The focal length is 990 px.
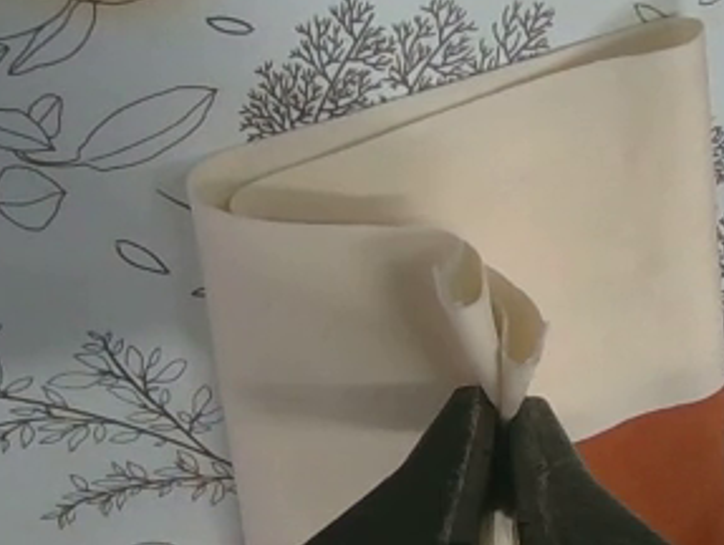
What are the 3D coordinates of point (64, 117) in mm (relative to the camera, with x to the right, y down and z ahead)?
(-39, -21, 140)

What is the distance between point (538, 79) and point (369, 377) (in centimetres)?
5.4

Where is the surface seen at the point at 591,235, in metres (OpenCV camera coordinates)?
(0.040, -0.006, 0.167)

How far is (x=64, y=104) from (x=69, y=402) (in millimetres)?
49

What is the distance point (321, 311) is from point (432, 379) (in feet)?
0.07

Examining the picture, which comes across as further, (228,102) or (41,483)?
(41,483)

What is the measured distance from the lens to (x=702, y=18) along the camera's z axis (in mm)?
157

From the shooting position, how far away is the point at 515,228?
0.16m

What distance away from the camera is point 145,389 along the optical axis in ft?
0.54

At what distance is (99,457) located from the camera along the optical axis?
0.17 metres

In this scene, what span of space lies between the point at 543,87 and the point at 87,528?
106 mm

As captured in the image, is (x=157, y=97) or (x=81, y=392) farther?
(x=81, y=392)

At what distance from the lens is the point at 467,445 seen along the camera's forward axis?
0.12 m

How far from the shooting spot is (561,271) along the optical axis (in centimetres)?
16.9

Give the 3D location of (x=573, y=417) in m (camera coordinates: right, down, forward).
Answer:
(0.040, 0.028, 0.184)

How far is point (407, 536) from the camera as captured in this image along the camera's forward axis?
9.0cm

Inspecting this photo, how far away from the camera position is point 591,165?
0.530 ft

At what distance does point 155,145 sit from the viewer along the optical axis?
145 millimetres

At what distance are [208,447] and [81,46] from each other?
71mm

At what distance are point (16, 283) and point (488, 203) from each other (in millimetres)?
71
